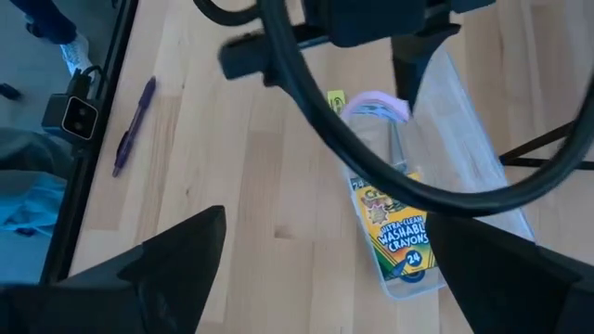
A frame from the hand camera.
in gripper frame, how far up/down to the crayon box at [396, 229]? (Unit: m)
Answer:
down: 0.12 metres
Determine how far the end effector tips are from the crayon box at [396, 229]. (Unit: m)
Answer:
0.23 metres
